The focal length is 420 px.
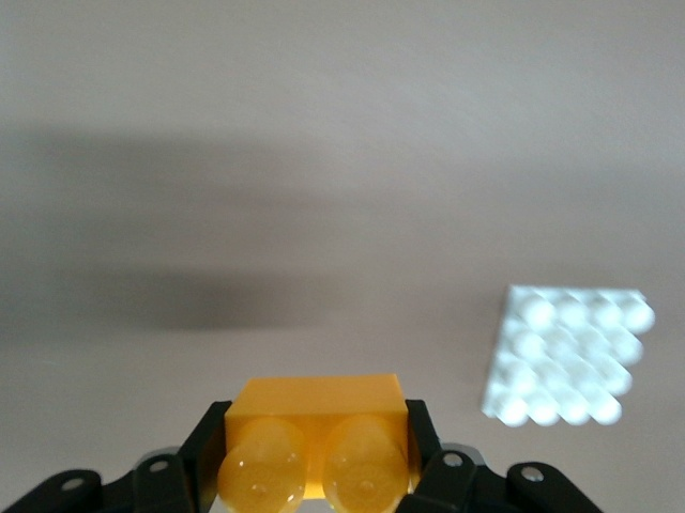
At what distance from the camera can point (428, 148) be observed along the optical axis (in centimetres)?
30.3

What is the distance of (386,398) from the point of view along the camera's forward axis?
15.0cm

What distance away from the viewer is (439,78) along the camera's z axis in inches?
11.39

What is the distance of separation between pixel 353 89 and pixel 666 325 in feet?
1.18

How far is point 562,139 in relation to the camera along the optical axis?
1.036ft

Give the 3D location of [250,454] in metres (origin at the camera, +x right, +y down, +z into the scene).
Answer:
(-0.029, 0.059, 0.126)

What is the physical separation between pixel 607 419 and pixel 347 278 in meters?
0.30

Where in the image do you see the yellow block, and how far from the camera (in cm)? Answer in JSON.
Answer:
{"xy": [316, 429], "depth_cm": 13.9}

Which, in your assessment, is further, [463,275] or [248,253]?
[463,275]

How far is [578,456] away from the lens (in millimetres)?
424

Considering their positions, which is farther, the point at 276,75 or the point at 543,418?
the point at 543,418

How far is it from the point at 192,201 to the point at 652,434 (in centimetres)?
50.2

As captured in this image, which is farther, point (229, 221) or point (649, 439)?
point (649, 439)

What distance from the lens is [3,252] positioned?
282mm

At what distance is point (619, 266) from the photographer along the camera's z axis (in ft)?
1.17

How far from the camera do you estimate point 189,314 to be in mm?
316

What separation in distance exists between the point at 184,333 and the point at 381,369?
0.537ft

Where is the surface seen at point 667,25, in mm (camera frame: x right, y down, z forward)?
(233, -172, 300)
